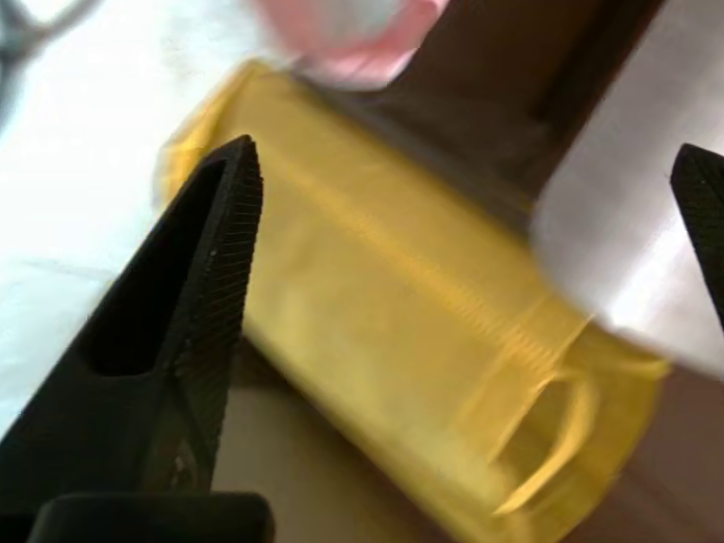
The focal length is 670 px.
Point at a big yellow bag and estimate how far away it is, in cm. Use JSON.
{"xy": [399, 304], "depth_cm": 37.1}
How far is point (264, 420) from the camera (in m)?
0.560
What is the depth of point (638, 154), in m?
0.295
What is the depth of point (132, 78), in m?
0.506
